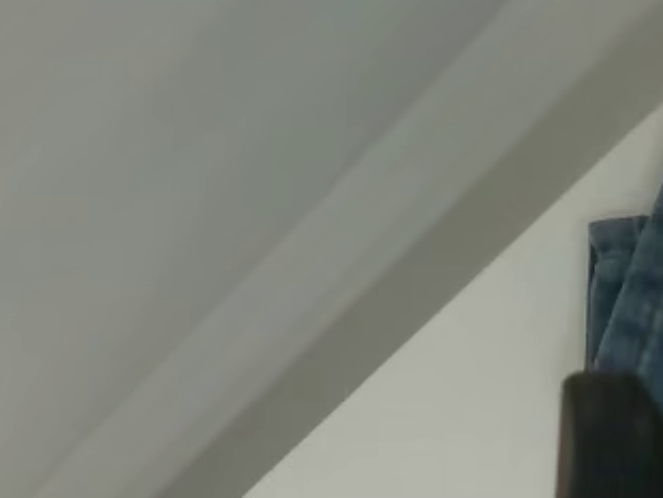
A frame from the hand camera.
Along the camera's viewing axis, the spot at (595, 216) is 21.1 inches out.
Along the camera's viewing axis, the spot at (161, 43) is 21.8 inches out.
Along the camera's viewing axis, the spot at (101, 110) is 22.1 inches out.
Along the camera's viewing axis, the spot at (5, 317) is 22.9 inches out.
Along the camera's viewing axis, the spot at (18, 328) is 23.0 inches out.
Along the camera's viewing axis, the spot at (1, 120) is 22.0 inches out.
